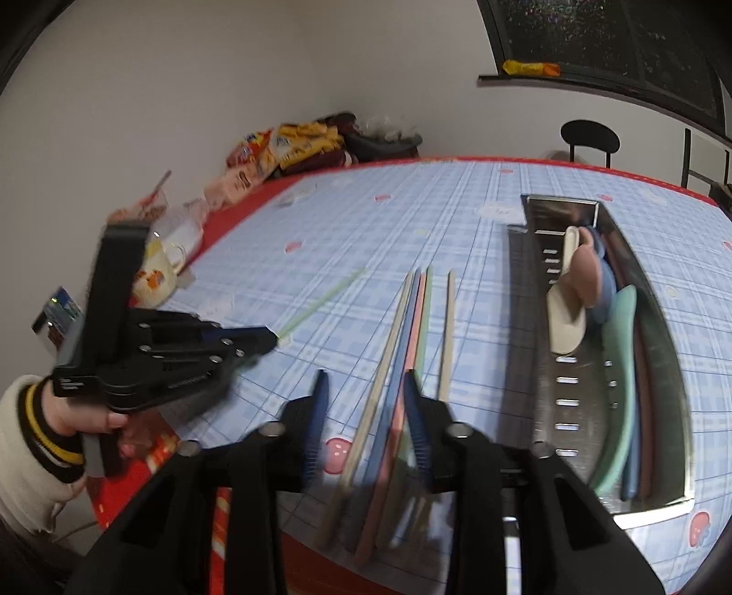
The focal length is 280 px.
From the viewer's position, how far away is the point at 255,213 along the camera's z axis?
0.568 m

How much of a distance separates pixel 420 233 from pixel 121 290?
0.287 meters

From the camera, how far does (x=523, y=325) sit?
180 mm

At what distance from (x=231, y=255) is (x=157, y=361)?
12.86 inches

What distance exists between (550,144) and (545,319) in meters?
1.221

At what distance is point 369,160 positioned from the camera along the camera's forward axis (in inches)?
38.93

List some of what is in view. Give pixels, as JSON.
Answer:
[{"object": "steel utensil tray", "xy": [659, 320]}, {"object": "teal utensil", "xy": [622, 365]}]

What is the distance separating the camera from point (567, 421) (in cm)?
11.9

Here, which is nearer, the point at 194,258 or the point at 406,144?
the point at 194,258

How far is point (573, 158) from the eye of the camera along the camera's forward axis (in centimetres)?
73.8

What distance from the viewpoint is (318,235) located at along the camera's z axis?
1.234 ft

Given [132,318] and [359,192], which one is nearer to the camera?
[132,318]

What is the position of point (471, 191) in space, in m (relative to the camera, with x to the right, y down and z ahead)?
(0.157, -0.164, 0.365)

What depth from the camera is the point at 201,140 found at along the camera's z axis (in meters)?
0.687

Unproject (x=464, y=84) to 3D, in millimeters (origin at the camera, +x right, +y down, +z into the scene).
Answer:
(424, -928, 862)

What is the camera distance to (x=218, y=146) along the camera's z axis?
75.1 cm

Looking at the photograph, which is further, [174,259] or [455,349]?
[174,259]

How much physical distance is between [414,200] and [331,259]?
160 mm
